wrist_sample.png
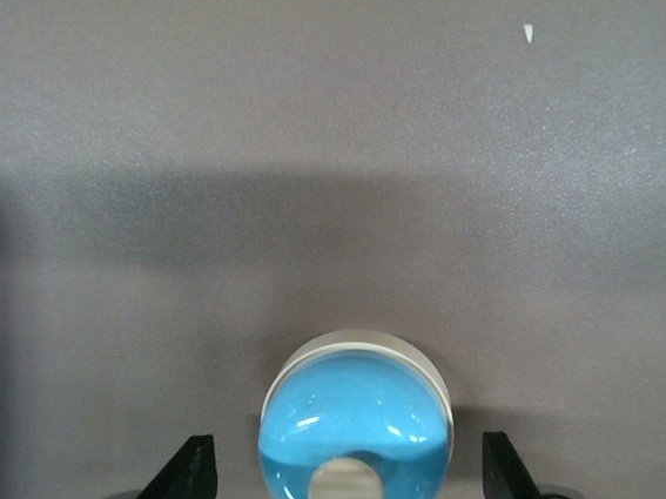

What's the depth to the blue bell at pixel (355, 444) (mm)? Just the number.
119
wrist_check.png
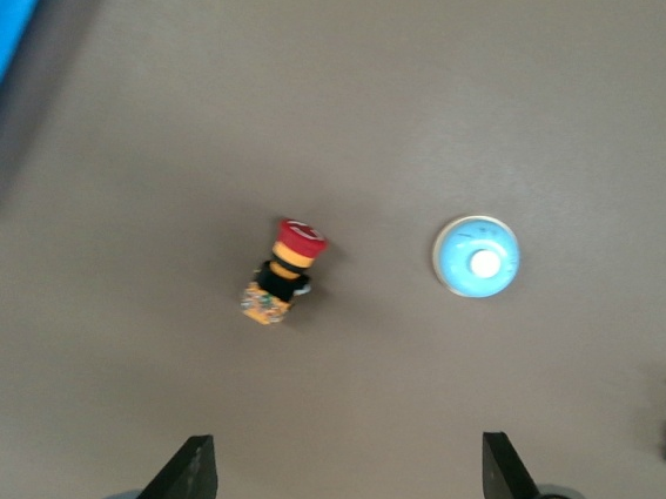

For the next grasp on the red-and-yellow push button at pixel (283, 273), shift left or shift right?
left
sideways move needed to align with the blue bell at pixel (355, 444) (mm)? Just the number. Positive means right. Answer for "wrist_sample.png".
4
